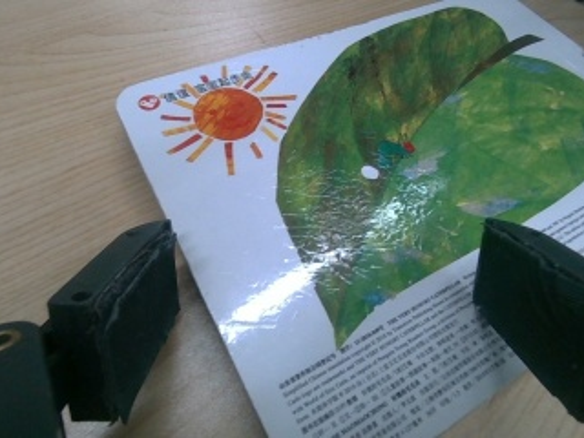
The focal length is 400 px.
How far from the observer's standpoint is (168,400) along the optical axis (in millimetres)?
92

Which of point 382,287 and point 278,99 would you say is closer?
point 382,287

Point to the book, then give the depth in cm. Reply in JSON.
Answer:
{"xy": [407, 183], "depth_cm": 12.0}

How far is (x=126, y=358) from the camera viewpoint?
0.067m

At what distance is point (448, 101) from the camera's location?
0.139 metres

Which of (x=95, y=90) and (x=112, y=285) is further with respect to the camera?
(x=95, y=90)

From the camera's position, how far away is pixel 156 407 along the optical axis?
91mm

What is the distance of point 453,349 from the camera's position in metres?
0.097

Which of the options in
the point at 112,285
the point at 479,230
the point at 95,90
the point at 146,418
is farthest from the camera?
the point at 95,90

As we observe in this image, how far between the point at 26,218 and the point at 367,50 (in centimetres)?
12.8

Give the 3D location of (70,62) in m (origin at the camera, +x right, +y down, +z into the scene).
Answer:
(-0.083, -0.058, 0.145)

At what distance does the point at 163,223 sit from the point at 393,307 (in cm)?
6.0

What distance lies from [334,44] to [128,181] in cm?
9.0

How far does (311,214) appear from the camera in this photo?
0.111 m

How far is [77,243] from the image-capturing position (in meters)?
0.109

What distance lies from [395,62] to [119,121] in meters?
0.101

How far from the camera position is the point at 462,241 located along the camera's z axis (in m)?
0.112

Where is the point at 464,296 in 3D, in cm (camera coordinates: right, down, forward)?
(4.5, 2.0, 10.5)
